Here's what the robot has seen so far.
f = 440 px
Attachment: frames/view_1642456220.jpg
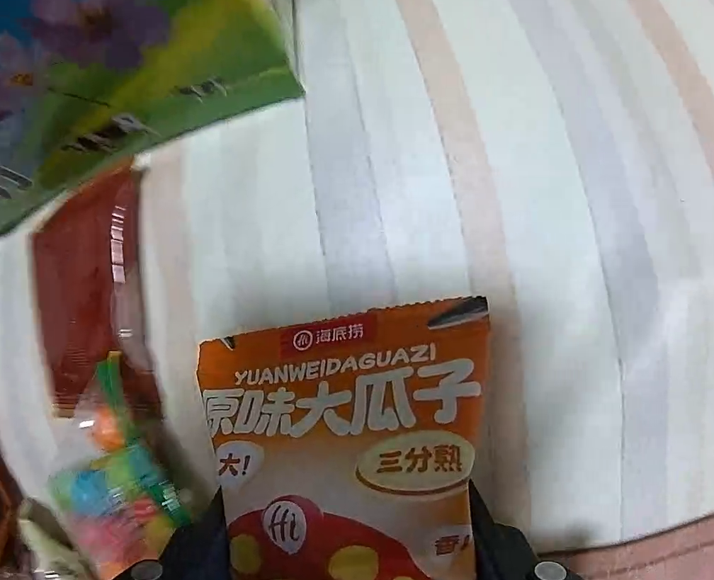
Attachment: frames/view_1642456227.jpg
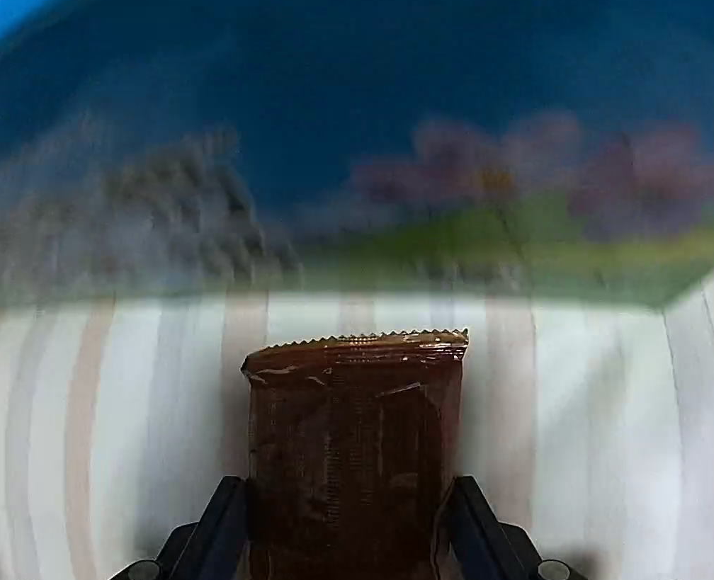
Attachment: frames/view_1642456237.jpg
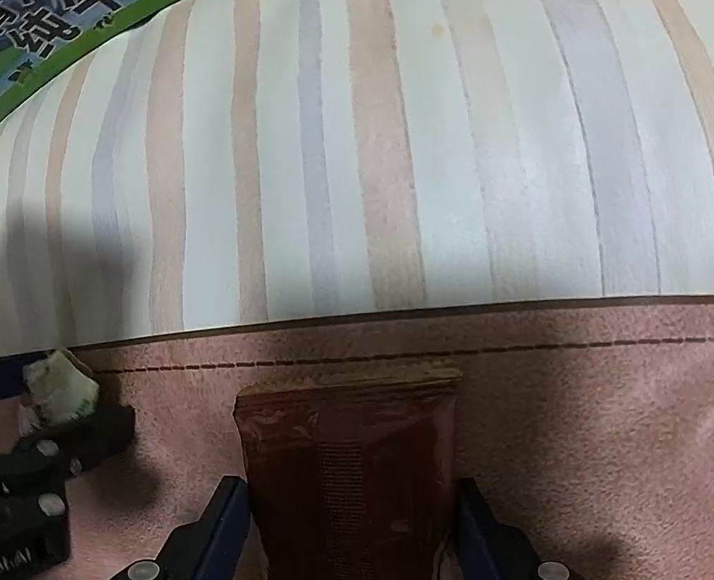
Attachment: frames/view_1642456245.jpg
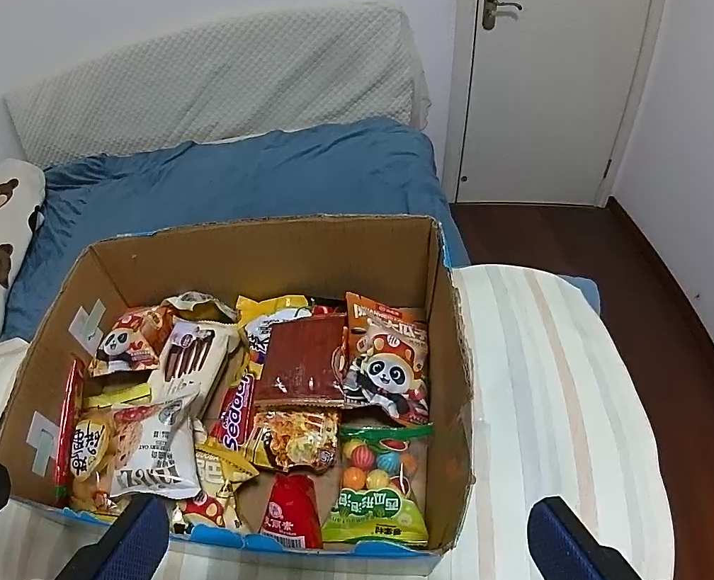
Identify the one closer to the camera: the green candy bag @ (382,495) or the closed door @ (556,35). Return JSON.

{"estimate": "green candy bag"}

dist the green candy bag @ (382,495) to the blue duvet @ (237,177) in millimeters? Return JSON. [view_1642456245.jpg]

{"estimate_mm": 1173}

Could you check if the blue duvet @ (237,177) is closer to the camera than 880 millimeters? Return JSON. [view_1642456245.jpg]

{"estimate": false}

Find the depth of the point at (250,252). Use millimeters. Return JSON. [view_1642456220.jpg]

{"estimate_mm": 122}

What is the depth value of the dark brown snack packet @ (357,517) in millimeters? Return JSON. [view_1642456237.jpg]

{"estimate_mm": 91}

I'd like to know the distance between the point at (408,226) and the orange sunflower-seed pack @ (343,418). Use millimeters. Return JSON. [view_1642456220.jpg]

{"estimate_mm": 52}

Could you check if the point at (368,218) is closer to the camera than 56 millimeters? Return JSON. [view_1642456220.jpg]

{"estimate": false}

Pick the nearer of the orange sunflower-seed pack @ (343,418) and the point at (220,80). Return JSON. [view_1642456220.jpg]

{"estimate": "orange sunflower-seed pack @ (343,418)"}

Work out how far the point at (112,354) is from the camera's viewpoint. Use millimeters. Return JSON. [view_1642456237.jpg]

{"estimate_mm": 148}

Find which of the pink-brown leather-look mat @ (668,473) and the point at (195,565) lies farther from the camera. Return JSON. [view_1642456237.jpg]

{"estimate": "pink-brown leather-look mat @ (668,473)"}

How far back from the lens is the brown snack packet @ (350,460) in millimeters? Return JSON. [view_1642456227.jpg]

{"estimate_mm": 93}

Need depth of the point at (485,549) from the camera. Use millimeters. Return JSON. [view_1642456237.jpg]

{"estimate_mm": 73}

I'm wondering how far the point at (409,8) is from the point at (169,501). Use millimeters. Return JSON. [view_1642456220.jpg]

{"estimate_mm": 175}

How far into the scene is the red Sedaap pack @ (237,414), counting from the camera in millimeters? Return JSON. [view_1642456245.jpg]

{"estimate_mm": 314}

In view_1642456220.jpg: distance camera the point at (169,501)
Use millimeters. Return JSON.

{"estimate_mm": 114}

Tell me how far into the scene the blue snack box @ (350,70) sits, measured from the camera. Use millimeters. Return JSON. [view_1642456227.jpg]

{"estimate_mm": 46}

